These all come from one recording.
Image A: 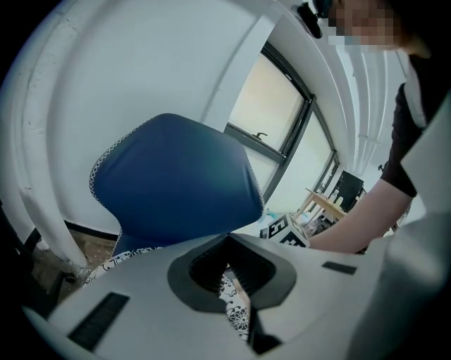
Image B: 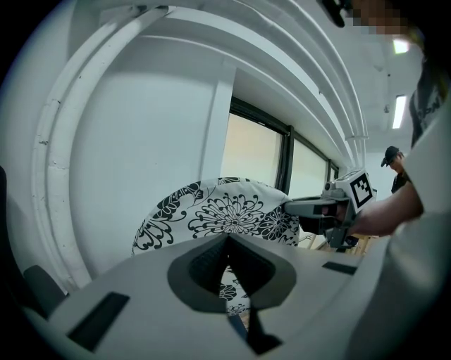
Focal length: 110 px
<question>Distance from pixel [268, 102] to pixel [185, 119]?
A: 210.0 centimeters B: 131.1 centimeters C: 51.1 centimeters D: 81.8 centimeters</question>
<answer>D: 81.8 centimeters</answer>
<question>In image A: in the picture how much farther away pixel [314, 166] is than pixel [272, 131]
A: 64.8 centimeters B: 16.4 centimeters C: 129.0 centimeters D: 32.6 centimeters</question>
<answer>A: 64.8 centimeters</answer>
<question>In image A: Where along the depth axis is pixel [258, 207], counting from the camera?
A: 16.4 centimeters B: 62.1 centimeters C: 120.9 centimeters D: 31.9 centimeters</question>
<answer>D: 31.9 centimeters</answer>
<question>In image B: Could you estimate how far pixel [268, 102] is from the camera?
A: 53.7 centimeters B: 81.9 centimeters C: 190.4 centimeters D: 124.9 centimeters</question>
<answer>B: 81.9 centimeters</answer>
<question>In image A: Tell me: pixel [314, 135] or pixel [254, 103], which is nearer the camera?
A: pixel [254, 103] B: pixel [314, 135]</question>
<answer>A: pixel [254, 103]</answer>
